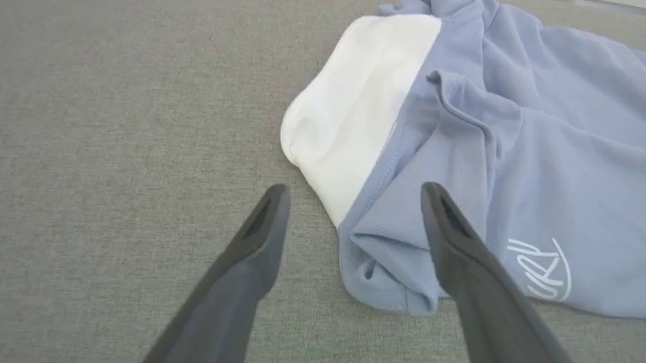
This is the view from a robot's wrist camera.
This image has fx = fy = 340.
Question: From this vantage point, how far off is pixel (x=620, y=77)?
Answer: About 26 cm.

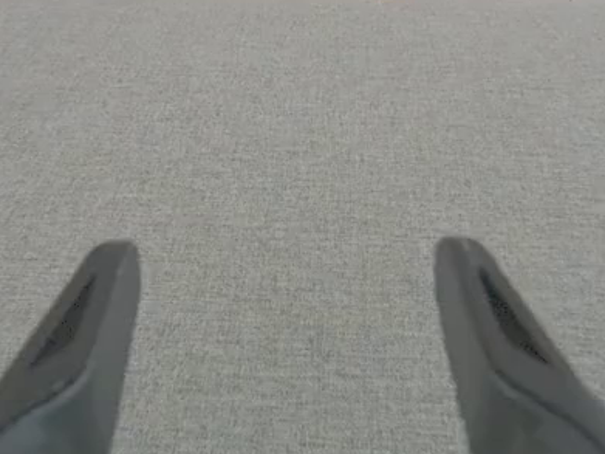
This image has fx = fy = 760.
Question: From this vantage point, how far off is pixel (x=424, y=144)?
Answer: About 31 cm.

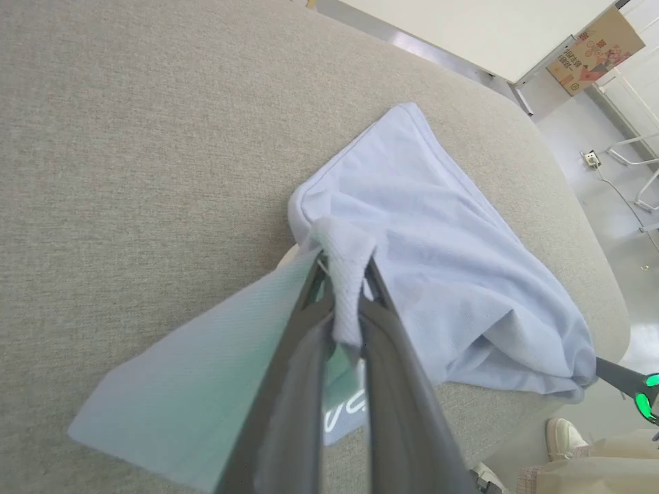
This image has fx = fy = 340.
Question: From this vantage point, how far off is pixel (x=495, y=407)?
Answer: About 29 cm.

